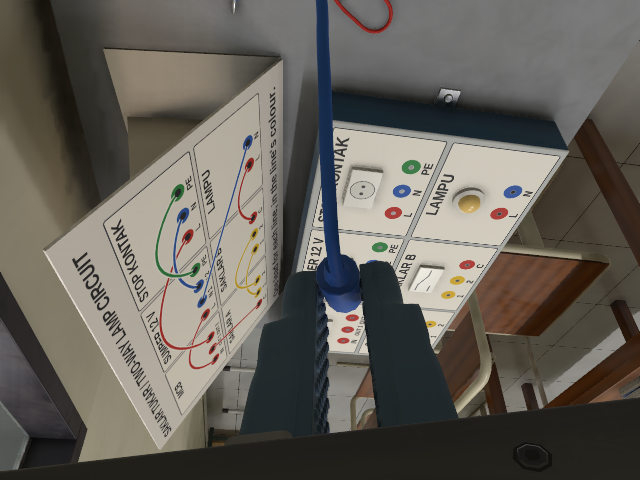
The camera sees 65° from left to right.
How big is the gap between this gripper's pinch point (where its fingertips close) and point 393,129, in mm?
393

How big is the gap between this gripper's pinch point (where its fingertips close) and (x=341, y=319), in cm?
66.3

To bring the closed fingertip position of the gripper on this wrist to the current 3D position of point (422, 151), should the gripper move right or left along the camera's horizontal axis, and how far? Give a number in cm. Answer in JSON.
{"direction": "right", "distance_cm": 10.4}

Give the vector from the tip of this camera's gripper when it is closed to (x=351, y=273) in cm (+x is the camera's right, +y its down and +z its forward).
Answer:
(0.2, -0.8, -1.7)

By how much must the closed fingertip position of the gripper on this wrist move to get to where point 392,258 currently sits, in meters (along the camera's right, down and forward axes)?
(0.092, 0.008, 0.530)

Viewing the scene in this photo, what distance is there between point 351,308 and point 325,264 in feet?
0.12

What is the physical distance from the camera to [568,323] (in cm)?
248.2

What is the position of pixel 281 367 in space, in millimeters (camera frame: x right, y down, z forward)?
(-9, 29, 113)

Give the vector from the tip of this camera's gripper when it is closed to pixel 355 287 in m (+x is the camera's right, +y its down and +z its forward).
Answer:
(0.003, -0.004, -0.017)

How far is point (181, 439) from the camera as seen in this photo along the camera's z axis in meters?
2.11

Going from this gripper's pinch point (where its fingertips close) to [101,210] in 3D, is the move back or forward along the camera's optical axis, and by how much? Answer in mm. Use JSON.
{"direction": "forward", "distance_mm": 213}

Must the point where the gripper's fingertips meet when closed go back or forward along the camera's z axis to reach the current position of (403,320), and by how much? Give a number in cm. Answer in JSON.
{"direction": "back", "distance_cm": 4.0}

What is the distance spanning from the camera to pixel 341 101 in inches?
21.29

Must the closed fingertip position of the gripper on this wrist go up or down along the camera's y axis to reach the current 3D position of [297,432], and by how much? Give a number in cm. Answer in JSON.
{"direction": "down", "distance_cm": 1.9}

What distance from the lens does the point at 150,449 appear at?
1.39m

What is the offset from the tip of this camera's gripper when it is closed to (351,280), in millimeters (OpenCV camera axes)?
(2, -6, -18)

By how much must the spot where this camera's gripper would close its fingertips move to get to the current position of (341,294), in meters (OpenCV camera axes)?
(-0.001, -0.002, -0.019)

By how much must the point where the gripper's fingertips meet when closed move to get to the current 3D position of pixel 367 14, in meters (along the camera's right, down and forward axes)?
(0.039, -0.236, 0.325)
